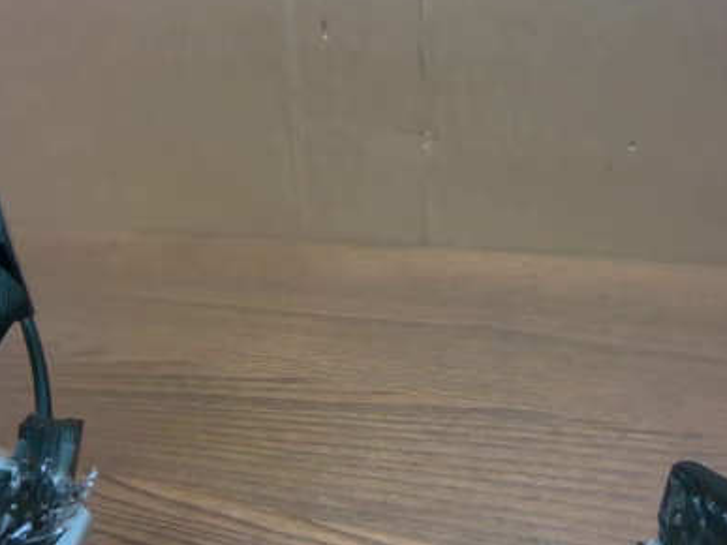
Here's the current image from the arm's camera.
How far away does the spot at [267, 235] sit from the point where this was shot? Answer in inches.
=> ~28.7 in
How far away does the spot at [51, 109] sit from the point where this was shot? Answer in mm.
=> ~761 mm
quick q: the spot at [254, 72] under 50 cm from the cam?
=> No
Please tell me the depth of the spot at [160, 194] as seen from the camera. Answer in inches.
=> ~29.9 in
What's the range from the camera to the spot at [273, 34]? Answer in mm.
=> ~627 mm
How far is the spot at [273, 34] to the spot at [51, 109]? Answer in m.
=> ~0.331 m
